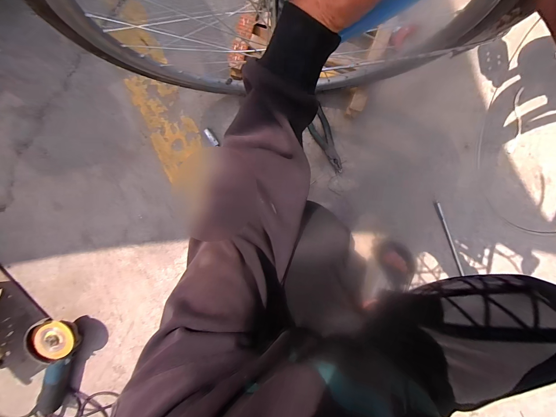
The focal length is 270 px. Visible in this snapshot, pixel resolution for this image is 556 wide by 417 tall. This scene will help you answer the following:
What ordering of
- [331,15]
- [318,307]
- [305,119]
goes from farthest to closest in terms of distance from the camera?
[318,307] → [305,119] → [331,15]

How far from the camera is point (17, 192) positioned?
0.73 metres

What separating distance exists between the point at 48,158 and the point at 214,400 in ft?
2.56

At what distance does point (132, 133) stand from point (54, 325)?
1.740ft

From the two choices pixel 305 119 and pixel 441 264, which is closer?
pixel 305 119

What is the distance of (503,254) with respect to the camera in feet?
2.40

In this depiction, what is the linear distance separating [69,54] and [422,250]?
1055mm

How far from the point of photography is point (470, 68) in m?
0.68

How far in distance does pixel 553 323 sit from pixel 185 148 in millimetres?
749

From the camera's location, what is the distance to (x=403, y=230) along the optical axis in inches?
28.89

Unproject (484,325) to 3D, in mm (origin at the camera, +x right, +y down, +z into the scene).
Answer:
(276, 157, 358)

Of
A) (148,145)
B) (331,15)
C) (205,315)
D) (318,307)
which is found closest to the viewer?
(331,15)

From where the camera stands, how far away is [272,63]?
266mm

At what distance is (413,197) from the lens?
0.73m

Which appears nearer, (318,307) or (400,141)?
(318,307)

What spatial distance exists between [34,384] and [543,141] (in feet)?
5.07

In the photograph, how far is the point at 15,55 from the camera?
67.6cm

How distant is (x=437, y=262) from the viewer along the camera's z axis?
2.413 feet

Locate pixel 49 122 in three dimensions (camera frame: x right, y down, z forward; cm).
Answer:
(-57.7, -21.7, 67.5)

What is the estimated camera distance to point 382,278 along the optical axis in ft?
2.21

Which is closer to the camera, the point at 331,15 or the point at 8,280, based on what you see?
the point at 331,15

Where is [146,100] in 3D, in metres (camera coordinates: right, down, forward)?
(-0.335, -0.274, 0.685)

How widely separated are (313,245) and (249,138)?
0.555ft
